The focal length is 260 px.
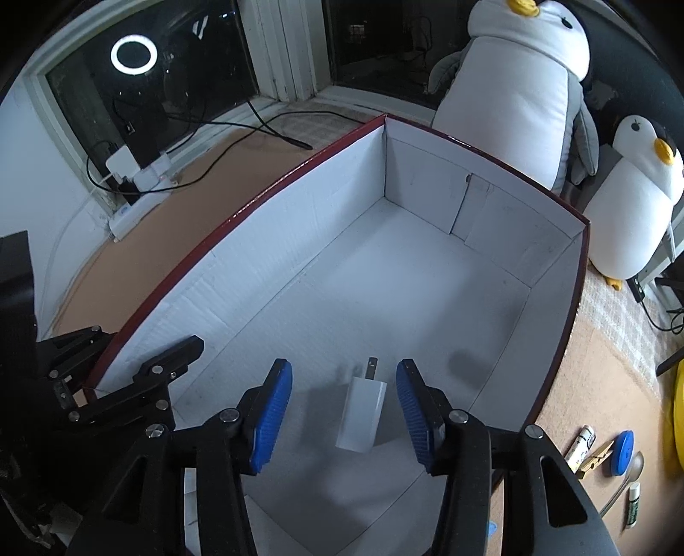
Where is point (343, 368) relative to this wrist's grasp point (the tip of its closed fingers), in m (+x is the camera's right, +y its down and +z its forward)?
(0.000, 0.018, 0.066)

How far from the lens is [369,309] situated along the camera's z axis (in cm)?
21.5

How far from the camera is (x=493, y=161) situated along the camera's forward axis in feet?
0.497

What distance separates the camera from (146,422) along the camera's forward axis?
92 millimetres

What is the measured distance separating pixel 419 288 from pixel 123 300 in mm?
340

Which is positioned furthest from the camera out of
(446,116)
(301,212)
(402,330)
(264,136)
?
(264,136)

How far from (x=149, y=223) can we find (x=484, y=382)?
1.487 ft

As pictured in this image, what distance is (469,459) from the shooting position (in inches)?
2.23

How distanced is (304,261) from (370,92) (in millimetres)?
395

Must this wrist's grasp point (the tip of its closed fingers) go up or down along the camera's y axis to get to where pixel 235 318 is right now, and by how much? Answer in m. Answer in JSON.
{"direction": "up", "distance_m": 0.020}

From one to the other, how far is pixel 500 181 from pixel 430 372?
0.157 metres

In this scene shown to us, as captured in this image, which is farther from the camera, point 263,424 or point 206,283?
point 206,283

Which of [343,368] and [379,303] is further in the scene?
[379,303]

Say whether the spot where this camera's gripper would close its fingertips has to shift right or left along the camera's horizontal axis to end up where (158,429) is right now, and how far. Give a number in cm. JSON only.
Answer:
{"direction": "left", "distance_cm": 6.2}

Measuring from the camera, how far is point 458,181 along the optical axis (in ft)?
0.623

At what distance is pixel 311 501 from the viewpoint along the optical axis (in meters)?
0.150

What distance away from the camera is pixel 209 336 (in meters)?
0.177

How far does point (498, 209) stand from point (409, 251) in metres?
0.092

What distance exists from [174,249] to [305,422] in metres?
0.248

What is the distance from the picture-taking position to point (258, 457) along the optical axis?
0.220 ft

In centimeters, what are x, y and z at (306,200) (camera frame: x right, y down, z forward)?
(-2.6, -6.9, 17.9)

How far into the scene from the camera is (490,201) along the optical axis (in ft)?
0.597

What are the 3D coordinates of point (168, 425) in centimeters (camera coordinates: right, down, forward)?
(-8.8, 6.4, 10.0)

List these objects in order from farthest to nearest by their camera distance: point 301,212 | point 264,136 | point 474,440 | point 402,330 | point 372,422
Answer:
point 264,136
point 402,330
point 301,212
point 372,422
point 474,440

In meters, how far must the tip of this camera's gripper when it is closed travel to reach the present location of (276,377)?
0.039

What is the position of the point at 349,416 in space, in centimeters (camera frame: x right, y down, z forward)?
(0.4, 7.3, 15.0)

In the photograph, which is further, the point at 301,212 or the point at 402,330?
the point at 402,330
